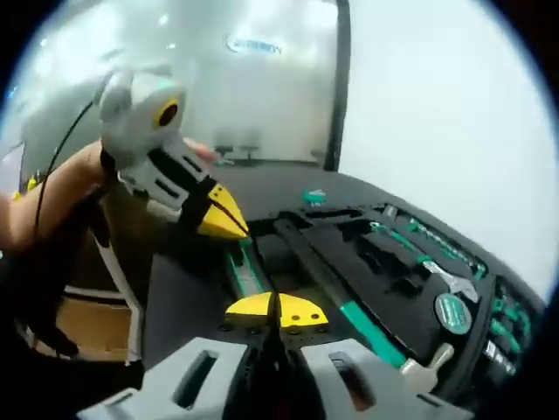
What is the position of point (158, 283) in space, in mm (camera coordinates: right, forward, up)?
(-114, 140, -70)

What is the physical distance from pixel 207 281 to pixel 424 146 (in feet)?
2.164

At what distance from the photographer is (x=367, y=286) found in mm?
135

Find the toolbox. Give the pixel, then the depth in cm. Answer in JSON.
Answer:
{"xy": [393, 271], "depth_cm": 15.6}

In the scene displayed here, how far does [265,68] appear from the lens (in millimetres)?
585

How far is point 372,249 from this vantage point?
196mm

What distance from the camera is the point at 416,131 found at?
0.445 meters

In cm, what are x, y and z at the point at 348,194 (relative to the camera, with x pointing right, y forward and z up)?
(19.7, 48.4, 4.1)

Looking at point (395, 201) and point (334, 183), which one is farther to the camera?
point (334, 183)

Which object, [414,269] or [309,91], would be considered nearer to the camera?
[414,269]

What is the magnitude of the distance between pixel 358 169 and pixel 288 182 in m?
0.387

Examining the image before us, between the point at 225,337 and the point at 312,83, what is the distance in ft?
2.913

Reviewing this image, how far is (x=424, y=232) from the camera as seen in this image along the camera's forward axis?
0.238 metres

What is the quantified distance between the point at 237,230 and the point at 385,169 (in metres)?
0.645

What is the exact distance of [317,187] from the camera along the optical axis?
518mm

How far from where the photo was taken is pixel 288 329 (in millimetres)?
72

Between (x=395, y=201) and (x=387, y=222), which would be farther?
(x=395, y=201)

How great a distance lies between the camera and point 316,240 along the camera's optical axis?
19.8 centimetres
